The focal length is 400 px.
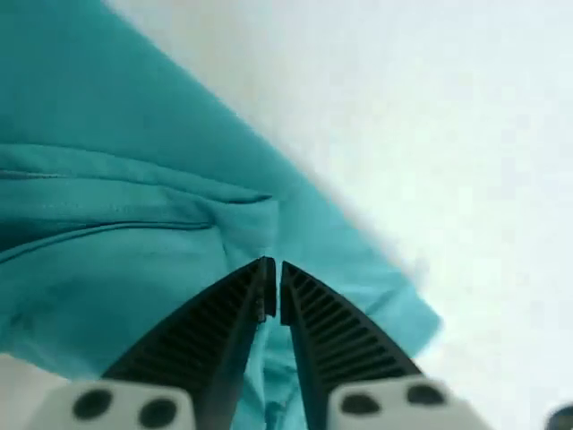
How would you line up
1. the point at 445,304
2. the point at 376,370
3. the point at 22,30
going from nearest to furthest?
1. the point at 376,370
2. the point at 22,30
3. the point at 445,304

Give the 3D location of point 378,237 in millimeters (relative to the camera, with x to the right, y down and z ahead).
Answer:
(32, 9, 157)

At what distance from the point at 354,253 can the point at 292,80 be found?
67 millimetres

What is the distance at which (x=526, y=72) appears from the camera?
0.140 m

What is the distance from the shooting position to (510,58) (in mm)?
138

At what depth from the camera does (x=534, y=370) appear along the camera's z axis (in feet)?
0.577

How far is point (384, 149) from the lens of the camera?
0.147 metres

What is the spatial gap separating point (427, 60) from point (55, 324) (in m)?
0.162

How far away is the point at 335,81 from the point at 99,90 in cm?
7.9

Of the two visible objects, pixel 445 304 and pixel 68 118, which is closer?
pixel 68 118

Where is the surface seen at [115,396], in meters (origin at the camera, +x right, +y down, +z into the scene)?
(-0.032, 0.032, 0.072)

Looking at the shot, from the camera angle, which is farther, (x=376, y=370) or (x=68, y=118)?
(x=68, y=118)

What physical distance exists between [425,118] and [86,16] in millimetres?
118

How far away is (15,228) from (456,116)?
158 mm

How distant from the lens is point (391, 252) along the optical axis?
0.520 ft

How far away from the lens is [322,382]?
0.083 m

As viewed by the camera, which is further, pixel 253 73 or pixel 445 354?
pixel 445 354

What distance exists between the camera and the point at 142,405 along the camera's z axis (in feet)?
0.230

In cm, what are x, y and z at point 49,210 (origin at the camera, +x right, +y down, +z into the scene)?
(-8.4, -0.2, 13.8)

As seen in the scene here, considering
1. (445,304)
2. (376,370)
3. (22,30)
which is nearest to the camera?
(376,370)

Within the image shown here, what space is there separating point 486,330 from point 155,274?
0.136 metres

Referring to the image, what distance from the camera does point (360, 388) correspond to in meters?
0.076

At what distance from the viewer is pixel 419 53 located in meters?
0.137
